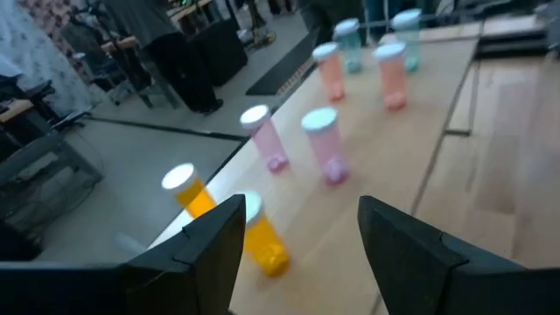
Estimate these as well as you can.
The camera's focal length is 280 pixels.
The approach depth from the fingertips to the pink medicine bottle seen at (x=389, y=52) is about 183 mm.
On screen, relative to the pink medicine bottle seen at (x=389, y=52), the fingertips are lower.
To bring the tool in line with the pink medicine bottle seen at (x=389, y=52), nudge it right.
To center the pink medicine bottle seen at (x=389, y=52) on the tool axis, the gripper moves 89 mm right and 59 mm up.
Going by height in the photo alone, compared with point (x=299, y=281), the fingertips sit higher.
